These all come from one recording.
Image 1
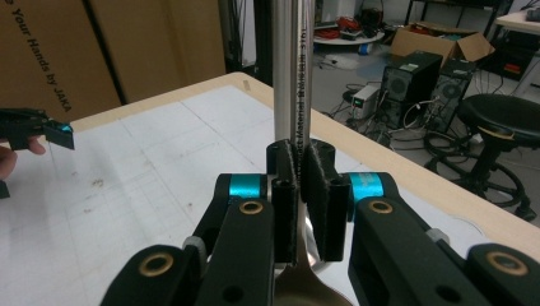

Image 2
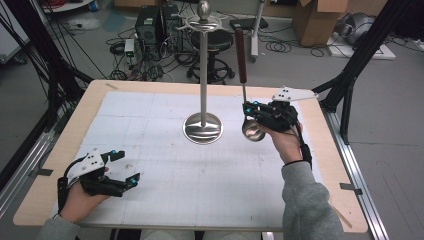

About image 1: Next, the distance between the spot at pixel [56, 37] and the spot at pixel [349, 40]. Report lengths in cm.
232.8 cm
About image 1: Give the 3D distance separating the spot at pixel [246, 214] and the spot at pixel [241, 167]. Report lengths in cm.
36.5 cm
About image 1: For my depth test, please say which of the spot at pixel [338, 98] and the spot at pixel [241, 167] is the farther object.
the spot at pixel [338, 98]
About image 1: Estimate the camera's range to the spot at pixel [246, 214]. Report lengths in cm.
6.6 cm
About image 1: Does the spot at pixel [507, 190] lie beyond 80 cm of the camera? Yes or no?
yes
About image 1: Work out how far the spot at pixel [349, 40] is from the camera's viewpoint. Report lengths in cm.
269.2 cm
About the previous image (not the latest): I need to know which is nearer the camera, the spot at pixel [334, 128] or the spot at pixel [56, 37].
the spot at pixel [334, 128]
